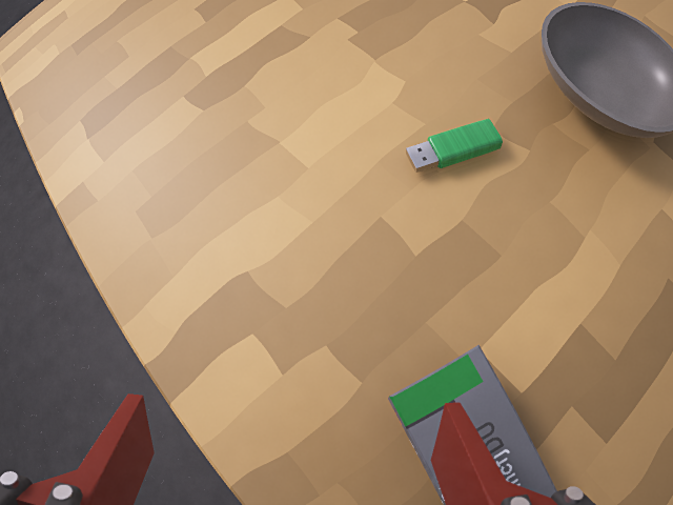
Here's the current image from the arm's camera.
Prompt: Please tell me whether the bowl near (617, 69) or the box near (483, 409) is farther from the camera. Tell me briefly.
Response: the bowl

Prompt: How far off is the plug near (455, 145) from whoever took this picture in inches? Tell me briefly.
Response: It's roughly 7.8 in from the lens.

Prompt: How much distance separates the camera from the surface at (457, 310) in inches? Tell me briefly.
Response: The surface at (457, 310) sits about 7.1 in away.

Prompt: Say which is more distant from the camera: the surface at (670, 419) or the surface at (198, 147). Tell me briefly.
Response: Farther: the surface at (198, 147)

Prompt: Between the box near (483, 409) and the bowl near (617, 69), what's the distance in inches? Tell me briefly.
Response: Close to 8.4 in.

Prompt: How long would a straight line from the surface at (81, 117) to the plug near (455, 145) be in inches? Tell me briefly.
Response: Somewhere around 9.1 in.

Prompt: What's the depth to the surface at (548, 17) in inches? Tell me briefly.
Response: It's roughly 7.9 in from the lens.

